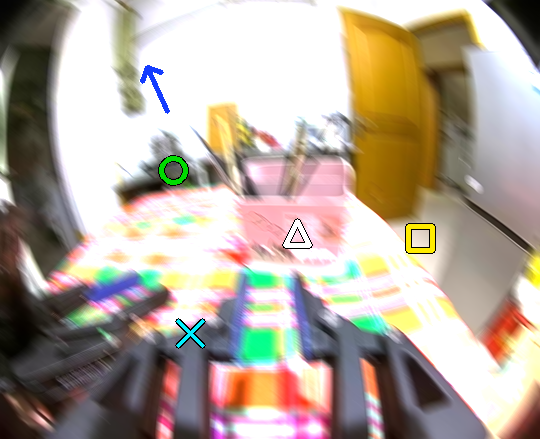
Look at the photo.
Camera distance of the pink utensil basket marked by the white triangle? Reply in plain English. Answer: That's 26 cm.
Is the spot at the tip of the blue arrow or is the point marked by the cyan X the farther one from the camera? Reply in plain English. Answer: The spot at the tip of the blue arrow is the more distant one.
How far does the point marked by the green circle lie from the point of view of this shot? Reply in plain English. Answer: Its depth is about 127 cm.
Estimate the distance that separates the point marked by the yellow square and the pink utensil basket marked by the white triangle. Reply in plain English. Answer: Straight line: 178 cm.
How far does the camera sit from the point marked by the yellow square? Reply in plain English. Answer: The camera is 147 cm from the point marked by the yellow square.
